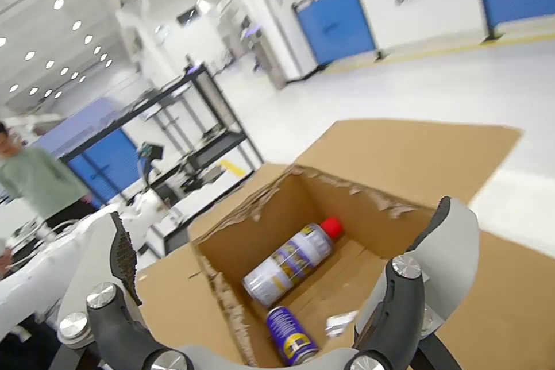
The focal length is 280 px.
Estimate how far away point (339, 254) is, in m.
0.497
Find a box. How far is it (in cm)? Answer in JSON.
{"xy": [509, 320], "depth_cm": 17.5}
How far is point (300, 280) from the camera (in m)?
0.476
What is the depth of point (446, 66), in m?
2.415
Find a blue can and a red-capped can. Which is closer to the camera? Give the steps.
Blue can: at (291, 336), depth ≈ 37.2 cm
Red-capped can: at (291, 261), depth ≈ 46.7 cm
Compare the depths: 37.2 < 46.7
Answer: blue can
